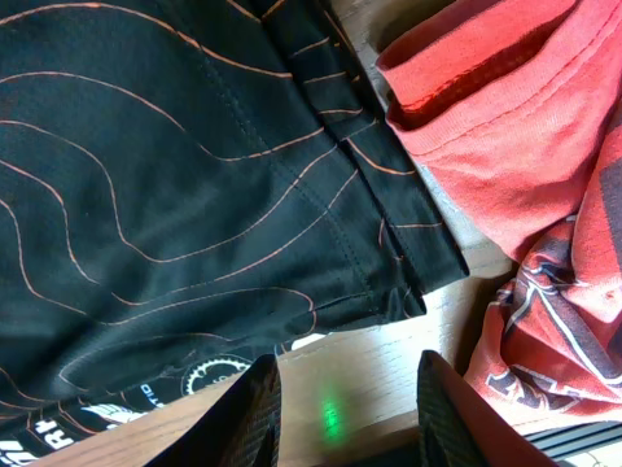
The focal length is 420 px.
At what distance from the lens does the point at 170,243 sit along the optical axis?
0.490ft

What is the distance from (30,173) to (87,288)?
50 mm

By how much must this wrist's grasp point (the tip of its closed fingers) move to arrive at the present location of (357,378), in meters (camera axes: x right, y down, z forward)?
(0.017, 0.041, 0.125)

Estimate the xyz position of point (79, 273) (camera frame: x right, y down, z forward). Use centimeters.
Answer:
(-8.1, 1.4, 15.5)

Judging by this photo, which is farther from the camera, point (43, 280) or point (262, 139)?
point (43, 280)

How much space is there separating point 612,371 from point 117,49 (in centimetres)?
19.0

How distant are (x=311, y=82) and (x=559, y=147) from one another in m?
0.08

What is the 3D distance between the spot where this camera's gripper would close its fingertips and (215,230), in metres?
0.07

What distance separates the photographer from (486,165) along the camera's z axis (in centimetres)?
13.2

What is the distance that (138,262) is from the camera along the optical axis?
154mm

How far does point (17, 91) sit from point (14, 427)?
185mm

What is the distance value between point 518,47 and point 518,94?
12mm

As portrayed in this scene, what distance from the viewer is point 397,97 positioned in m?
0.12

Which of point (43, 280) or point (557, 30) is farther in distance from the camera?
point (43, 280)

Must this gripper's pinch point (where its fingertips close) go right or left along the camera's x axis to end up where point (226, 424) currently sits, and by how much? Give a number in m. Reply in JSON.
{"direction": "left", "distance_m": 0.021}

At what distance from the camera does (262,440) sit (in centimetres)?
8.2

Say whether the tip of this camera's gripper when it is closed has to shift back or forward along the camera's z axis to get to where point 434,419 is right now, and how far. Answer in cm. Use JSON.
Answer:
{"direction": "back", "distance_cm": 2.1}

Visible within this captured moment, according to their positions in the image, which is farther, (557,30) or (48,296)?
(48,296)

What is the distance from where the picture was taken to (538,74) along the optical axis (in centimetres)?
10.3

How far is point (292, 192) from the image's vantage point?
0.14 m

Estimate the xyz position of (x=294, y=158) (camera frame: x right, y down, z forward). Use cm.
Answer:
(-0.5, -2.3, 13.1)

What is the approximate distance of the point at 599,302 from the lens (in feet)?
0.47

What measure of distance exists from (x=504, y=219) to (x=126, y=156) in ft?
0.41

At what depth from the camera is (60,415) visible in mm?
216

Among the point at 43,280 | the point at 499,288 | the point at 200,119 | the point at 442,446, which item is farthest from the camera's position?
the point at 499,288

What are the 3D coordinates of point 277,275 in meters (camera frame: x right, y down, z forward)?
(-0.012, 0.016, 0.163)

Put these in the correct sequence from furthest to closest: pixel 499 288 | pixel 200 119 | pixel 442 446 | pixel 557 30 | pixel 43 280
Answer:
pixel 499 288, pixel 43 280, pixel 200 119, pixel 557 30, pixel 442 446
